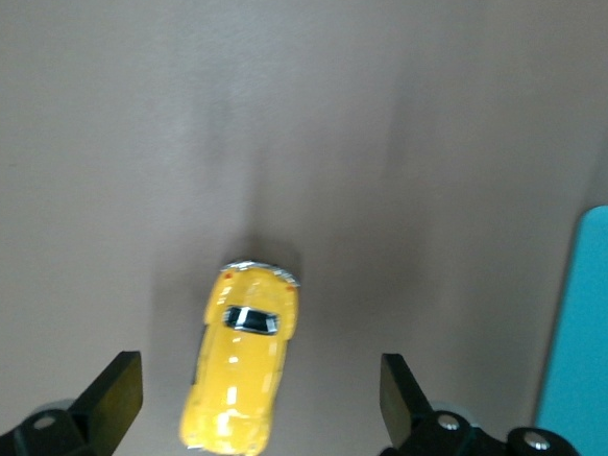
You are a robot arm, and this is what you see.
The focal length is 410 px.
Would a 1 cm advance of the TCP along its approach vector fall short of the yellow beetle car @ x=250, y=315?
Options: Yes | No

Yes

